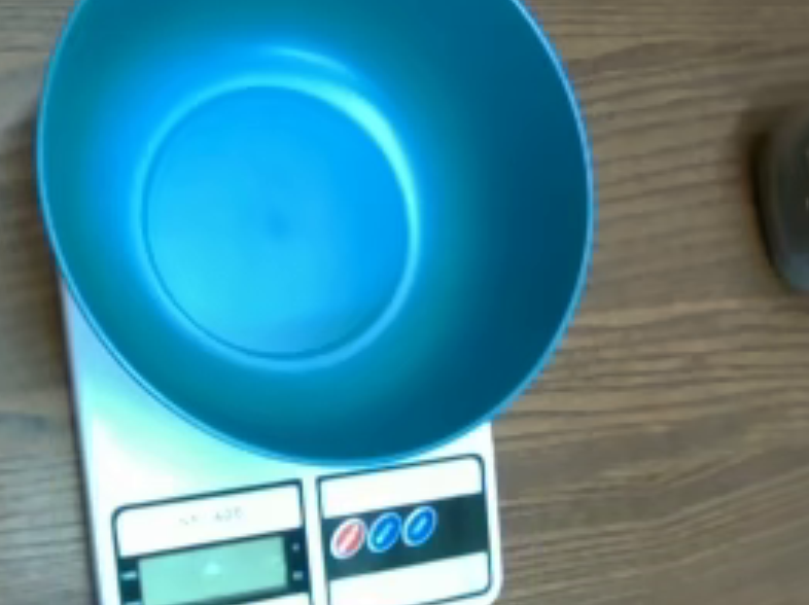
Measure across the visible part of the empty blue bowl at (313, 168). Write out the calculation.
Actual size ~ 16.5 cm
Edge pixels: (38, 174), (591, 174)
Size in the image = 591 - 38 = 553 px
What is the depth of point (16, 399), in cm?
34.7
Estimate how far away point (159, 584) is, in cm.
34.3
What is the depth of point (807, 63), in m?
0.48
